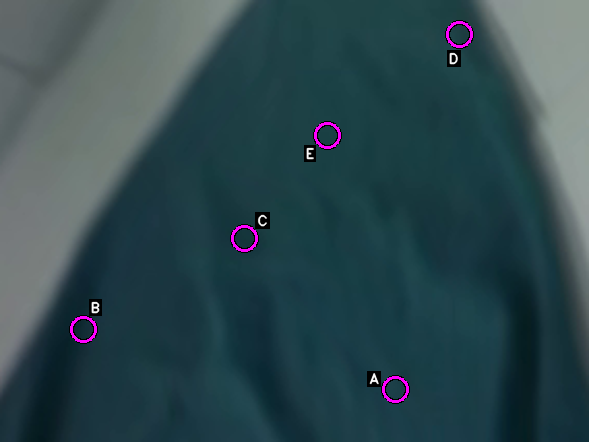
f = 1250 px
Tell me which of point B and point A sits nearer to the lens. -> point A
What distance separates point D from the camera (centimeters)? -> 49.5
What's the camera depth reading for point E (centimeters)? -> 56.6
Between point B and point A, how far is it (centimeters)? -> 36.2
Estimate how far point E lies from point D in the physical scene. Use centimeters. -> 9.4
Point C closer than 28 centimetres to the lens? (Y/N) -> N
